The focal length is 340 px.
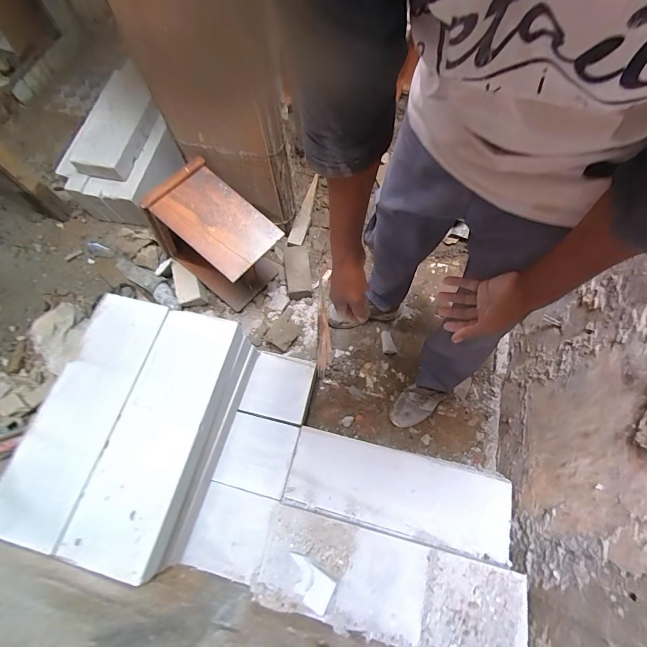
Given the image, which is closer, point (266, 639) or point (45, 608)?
point (45, 608)

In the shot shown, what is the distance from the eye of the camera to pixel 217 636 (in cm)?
59.5

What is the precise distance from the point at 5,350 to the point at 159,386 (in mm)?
839

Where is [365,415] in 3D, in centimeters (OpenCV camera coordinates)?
(14.2, 30.8, 114.2)

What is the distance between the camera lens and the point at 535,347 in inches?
38.75

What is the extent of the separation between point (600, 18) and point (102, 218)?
67.83 inches

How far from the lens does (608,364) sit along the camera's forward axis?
684mm

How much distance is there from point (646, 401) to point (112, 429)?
1.066 metres

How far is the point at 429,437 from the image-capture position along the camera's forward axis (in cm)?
110.8

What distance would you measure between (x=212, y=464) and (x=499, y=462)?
2.774ft

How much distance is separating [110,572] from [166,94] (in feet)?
3.560

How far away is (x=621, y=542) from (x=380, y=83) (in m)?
0.767

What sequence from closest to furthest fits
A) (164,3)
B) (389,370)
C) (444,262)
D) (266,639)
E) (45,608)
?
(45,608) < (266,639) < (164,3) < (389,370) < (444,262)

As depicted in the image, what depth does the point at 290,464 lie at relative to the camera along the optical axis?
957 millimetres

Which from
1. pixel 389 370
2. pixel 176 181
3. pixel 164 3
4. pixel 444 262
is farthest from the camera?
pixel 444 262

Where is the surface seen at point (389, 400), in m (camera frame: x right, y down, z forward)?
(0.225, 0.261, 1.154)

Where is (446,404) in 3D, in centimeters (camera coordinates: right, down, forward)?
(40.9, 26.8, 112.8)

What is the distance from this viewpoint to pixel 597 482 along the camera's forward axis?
2.087 ft

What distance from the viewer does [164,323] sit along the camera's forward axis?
2.973ft

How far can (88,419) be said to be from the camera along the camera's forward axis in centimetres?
80.3

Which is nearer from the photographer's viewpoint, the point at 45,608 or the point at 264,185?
the point at 45,608

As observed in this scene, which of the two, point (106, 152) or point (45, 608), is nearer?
point (45, 608)

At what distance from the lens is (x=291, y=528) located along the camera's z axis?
0.830 meters
